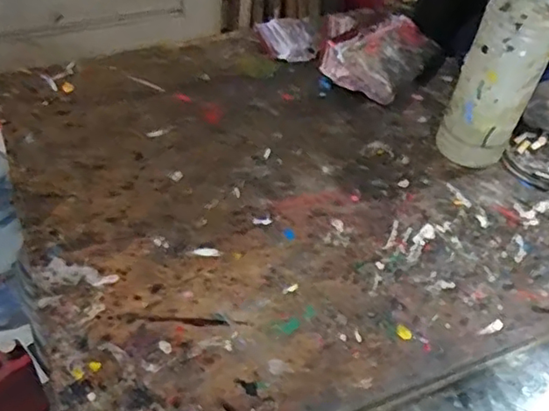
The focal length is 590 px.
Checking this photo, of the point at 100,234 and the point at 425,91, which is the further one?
the point at 425,91

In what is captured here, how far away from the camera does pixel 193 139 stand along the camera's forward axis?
724mm

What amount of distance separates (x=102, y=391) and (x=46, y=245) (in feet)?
0.59

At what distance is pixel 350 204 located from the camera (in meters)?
0.70

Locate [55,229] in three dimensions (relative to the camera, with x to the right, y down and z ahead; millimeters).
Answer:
(-236, 26, 627)

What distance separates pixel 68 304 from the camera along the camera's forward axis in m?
0.57

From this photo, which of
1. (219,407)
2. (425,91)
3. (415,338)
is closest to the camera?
(219,407)

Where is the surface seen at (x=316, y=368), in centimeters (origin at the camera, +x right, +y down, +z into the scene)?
(3.8, 15.0, 55.3)

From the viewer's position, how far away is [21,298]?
1.16 metres

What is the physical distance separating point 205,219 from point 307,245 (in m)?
0.12

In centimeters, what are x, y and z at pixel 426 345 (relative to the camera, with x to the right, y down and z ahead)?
(14.4, 13.4, 58.2)

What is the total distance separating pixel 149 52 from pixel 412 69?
1.218 ft

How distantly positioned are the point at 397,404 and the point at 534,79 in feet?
1.25

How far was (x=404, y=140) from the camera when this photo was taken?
30.18 inches

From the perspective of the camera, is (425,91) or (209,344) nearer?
(209,344)

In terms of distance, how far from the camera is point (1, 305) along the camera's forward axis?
3.783 ft

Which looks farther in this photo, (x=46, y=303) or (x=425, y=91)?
(x=425, y=91)

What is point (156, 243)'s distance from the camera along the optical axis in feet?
2.06

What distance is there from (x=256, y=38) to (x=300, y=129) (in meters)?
0.17

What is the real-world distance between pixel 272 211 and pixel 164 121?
19.2 centimetres

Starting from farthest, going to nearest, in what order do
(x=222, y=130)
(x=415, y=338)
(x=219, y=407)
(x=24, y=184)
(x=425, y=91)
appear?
1. (x=425, y=91)
2. (x=222, y=130)
3. (x=24, y=184)
4. (x=415, y=338)
5. (x=219, y=407)

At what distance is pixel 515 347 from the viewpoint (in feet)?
1.93

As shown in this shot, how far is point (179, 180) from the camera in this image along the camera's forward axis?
67.9 centimetres
